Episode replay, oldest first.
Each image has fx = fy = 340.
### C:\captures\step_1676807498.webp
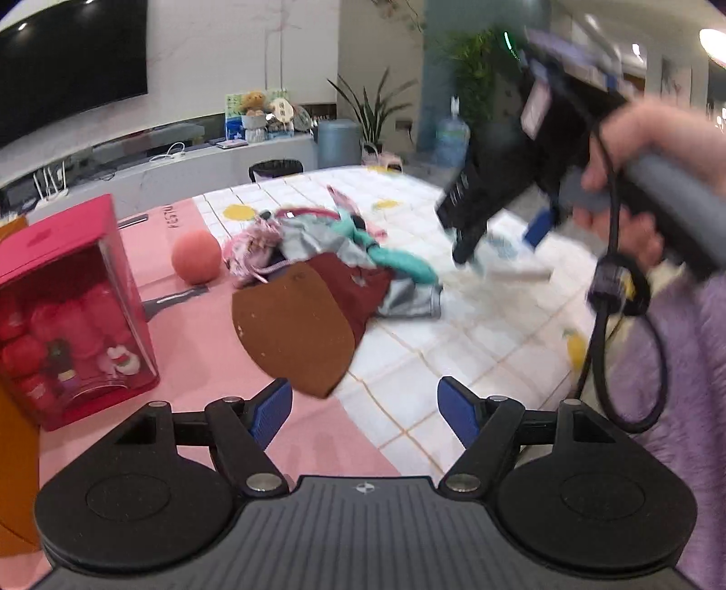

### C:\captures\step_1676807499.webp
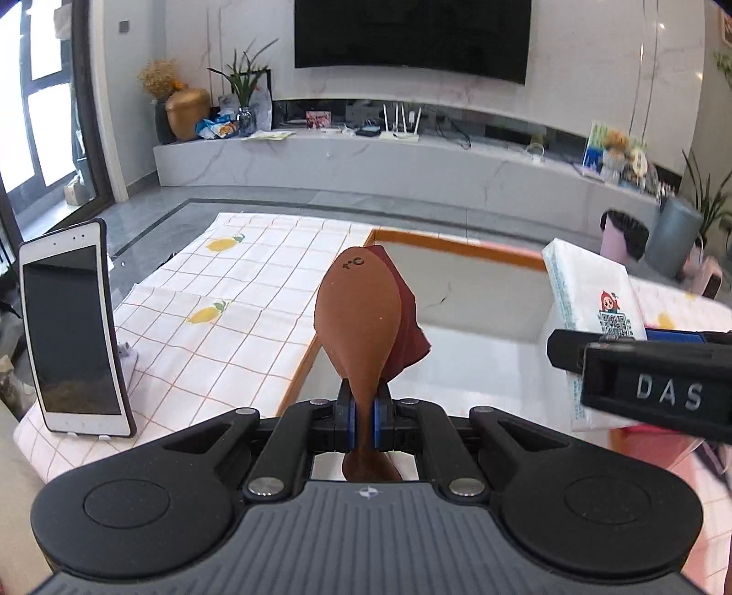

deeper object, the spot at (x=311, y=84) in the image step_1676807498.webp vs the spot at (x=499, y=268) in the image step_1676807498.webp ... the spot at (x=311, y=84) in the image step_1676807498.webp
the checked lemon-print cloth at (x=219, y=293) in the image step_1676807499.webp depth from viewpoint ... 436 mm
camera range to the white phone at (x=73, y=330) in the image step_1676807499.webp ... 225 mm
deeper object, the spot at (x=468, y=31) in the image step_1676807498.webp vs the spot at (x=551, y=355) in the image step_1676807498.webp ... the spot at (x=468, y=31) in the image step_1676807498.webp
